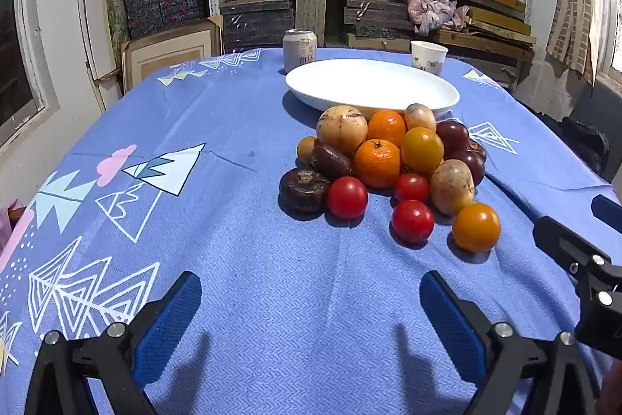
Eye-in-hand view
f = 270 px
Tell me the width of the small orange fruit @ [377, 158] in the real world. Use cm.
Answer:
4.0 centimeters
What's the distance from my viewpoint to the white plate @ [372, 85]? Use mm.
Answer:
408 millimeters
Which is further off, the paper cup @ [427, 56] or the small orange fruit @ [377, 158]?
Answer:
the paper cup
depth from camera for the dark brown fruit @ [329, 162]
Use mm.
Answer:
214 millimeters
